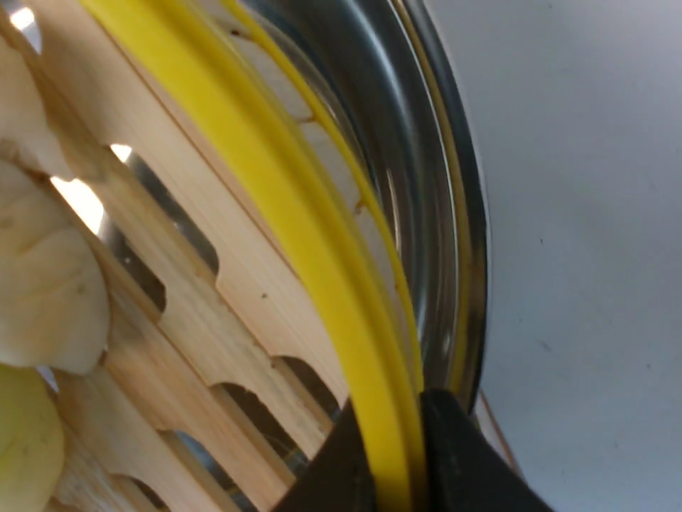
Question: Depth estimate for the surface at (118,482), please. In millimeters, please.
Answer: 133 mm, roughly.

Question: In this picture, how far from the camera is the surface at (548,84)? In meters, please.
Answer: 0.22 m.

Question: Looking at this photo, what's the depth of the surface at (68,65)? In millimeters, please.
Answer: 110 mm.

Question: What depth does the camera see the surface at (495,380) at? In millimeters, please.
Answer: Around 229 mm.

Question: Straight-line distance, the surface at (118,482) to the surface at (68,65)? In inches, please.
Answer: About 3 in.

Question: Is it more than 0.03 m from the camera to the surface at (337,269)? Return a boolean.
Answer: True

